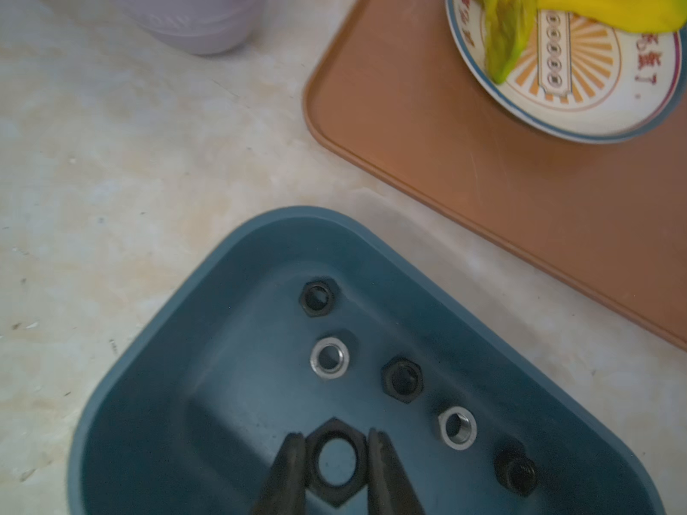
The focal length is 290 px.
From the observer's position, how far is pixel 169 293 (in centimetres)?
18.1

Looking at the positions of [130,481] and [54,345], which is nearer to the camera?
[130,481]

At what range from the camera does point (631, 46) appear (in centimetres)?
24.0

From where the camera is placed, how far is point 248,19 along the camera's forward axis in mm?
192

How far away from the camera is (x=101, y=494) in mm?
109

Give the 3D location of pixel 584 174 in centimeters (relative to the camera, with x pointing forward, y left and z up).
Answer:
(23.2, -18.7, 5.9)

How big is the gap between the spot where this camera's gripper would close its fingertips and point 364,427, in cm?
9.8

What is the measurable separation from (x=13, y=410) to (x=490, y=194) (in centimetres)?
33.2

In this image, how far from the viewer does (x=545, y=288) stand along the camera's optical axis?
212mm

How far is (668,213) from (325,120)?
276 mm

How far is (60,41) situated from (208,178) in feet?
0.463

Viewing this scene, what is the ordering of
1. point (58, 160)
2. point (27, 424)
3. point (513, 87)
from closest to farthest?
point (27, 424) → point (58, 160) → point (513, 87)

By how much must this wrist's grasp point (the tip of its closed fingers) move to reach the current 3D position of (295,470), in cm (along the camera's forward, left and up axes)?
(-2.4, 1.0, 0.7)

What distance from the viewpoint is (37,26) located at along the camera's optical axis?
0.207 meters

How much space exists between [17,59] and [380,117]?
25.5cm

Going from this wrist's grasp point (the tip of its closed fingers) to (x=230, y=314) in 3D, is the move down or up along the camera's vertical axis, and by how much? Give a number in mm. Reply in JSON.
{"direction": "up", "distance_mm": 22}

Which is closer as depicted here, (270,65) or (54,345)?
(54,345)

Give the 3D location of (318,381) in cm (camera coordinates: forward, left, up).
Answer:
(18.1, 1.6, -7.4)

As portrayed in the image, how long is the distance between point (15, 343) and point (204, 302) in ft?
0.443

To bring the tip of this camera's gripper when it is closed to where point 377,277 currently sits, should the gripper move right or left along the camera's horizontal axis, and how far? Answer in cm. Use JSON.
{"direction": "right", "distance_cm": 2.0}

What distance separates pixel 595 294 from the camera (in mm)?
209

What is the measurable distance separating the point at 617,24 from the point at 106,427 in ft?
1.339

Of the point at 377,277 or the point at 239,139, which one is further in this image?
the point at 239,139

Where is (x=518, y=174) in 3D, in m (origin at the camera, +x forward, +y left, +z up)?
(0.226, -0.132, 0.058)

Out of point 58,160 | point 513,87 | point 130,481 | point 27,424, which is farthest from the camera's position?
point 513,87

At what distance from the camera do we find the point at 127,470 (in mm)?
124

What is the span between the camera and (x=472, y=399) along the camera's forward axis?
7.36 inches
